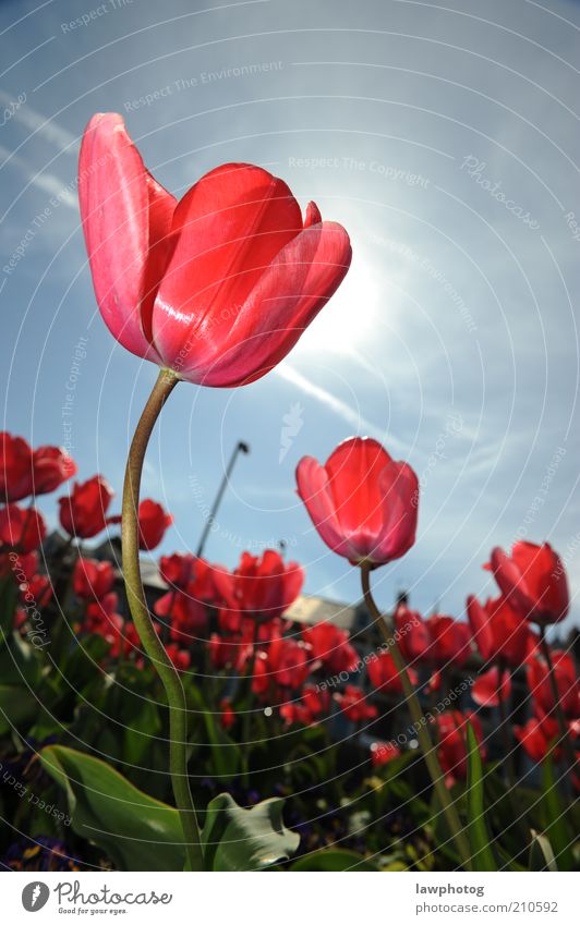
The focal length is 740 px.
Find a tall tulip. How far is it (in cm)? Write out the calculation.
Location: (198, 315)
Edges: (193, 865), (209, 173)
Apparent size = √((209 - 193)² + (865 - 173)²) = 692 px
Actual size ≈ 20.9 cm
Distance = focal length × actual size / apparent size = 740 × 20.9 / 692 = 22.3 cm
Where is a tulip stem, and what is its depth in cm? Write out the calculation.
Location: (147, 622)
Edges: (160, 374), (191, 866)
Apparent size = √((191 - 160)² + (866 - 374)²) = 493 px
Actual size ≈ 14.0 cm
Distance = focal length × actual size / apparent size = 740 × 14.0 / 493 = 21.0 cm
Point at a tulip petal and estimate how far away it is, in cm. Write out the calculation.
Location: (120, 226)
Edges: (109, 112), (133, 352)
Apparent size = √((133 - 109)² + (352 - 112)²) = 241 px
Actual size ≈ 7.2 cm
Distance = focal length × actual size / apparent size = 740 × 7.2 / 241 = 22.1 cm
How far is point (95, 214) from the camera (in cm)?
21.9
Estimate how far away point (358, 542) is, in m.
0.292
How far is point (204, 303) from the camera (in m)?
0.224
